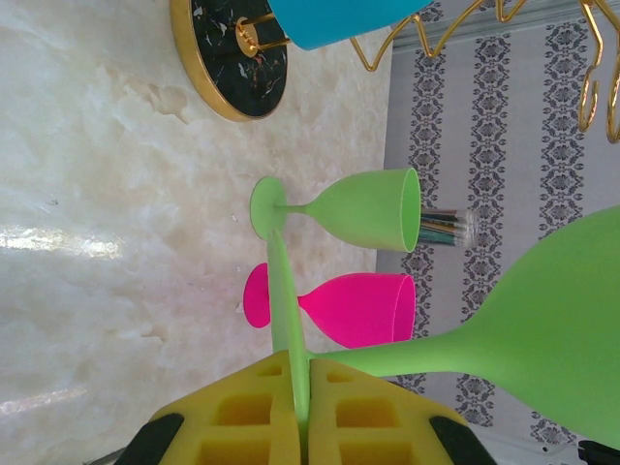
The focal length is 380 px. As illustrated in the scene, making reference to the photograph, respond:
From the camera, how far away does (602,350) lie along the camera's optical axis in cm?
9.3

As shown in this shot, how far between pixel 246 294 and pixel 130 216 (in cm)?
16.7

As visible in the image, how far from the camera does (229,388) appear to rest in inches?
2.86

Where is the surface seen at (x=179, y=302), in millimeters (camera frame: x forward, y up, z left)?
(333, -59, 108)

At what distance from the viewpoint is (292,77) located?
483 millimetres

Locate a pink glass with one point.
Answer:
(351, 308)

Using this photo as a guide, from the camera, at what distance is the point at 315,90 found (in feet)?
1.776

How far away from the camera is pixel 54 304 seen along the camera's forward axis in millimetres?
240

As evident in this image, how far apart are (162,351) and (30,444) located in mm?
104

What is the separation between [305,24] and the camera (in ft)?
0.639

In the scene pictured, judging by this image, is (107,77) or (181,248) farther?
(181,248)

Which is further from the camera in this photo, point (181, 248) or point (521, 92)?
point (521, 92)

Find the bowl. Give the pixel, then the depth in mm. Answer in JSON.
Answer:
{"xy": [562, 320], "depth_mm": 98}

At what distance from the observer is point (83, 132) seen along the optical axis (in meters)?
0.252

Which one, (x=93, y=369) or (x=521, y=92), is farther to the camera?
(x=521, y=92)

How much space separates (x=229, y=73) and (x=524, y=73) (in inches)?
28.31

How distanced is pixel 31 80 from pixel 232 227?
0.686ft

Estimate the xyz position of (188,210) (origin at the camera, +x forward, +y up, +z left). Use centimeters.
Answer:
(33.8, 2.2, 10.2)

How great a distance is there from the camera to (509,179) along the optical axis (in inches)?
30.64
